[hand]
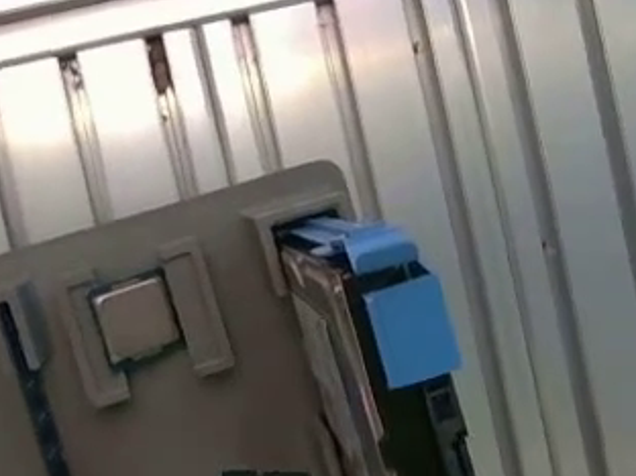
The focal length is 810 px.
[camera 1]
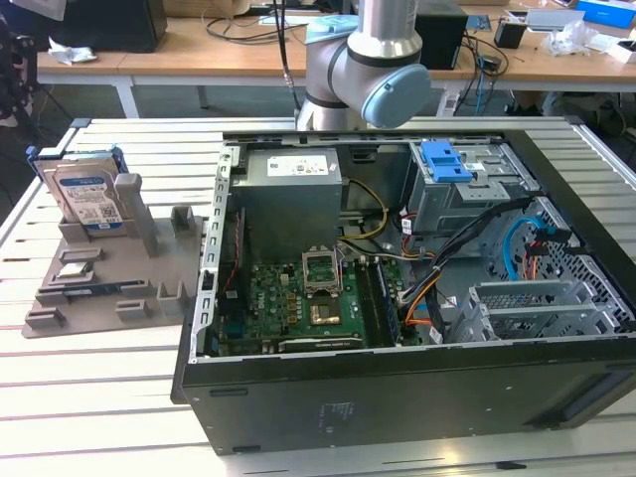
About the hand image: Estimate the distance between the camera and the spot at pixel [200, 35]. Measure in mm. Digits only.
361
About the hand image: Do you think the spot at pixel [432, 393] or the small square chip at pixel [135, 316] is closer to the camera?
spot at pixel [432, 393]
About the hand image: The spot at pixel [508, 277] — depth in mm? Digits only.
391
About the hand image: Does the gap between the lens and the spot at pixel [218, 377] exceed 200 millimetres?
yes
